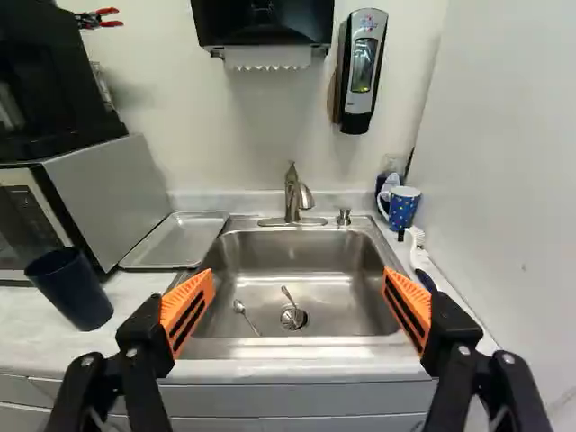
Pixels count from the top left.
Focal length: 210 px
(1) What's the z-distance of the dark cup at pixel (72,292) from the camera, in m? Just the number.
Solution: 0.402
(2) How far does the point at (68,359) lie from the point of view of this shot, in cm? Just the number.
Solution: 40.7
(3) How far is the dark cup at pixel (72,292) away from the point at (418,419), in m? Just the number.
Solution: 0.797
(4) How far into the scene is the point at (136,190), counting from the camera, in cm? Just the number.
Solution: 66.2
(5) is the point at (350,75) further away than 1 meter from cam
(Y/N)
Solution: N
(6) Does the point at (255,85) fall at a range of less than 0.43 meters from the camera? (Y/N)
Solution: N
